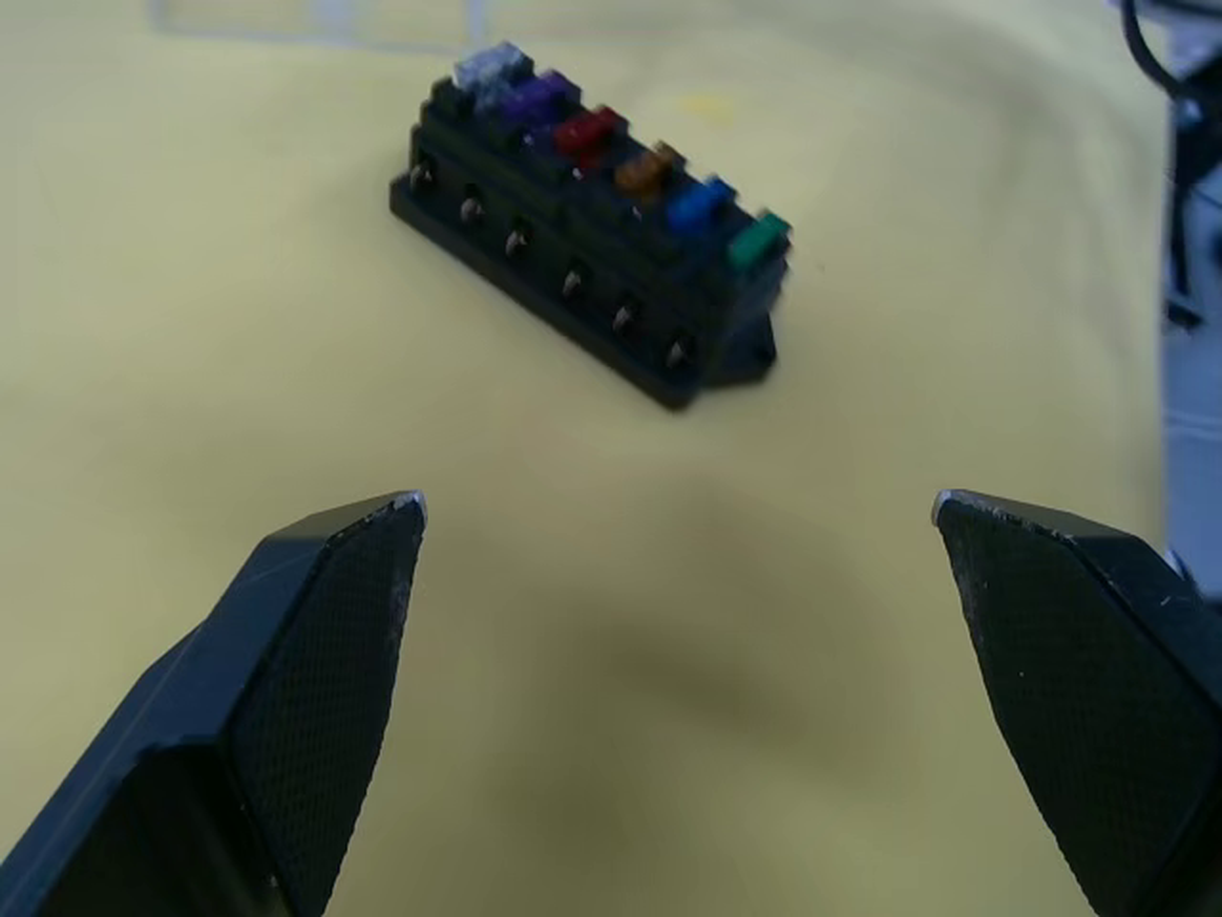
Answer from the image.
narrower than 7 centimetres, the fuse box? Answer yes or no.
yes
What would the fuse box measure tip to tip? A rough figure will do.
11 centimetres
